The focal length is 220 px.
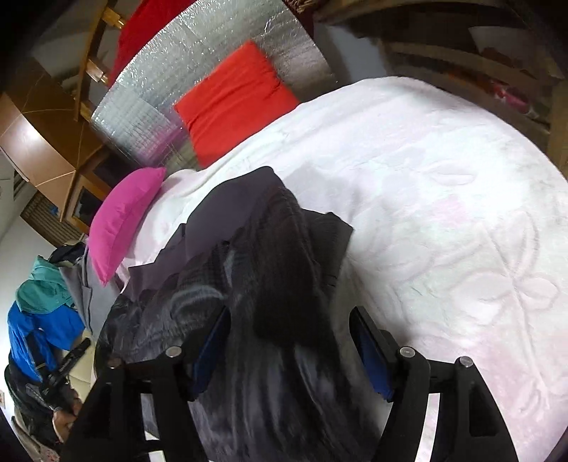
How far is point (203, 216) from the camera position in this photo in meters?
0.26

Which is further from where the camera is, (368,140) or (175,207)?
(175,207)

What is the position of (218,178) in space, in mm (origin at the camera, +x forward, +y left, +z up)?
(501, 172, 178)

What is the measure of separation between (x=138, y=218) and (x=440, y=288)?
0.70 metres

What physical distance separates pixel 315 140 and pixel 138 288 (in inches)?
16.61

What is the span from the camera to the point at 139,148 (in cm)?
79.2

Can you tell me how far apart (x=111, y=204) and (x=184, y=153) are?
0.50 metres

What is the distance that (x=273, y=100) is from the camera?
0.55 meters

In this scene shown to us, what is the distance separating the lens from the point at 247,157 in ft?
1.51

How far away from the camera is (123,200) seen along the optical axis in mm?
485

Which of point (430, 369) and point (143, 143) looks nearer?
point (430, 369)

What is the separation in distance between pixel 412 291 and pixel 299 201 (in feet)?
0.57

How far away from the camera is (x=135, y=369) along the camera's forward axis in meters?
0.06

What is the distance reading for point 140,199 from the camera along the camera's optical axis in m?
0.50

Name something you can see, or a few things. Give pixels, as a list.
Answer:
- jacket (270, 270)

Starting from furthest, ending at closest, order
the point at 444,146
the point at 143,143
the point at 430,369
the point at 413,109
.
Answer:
the point at 143,143 > the point at 413,109 > the point at 444,146 > the point at 430,369

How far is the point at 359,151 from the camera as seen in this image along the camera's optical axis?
261mm

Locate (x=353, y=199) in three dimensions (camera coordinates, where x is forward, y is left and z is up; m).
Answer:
(0.226, -0.071, 0.055)
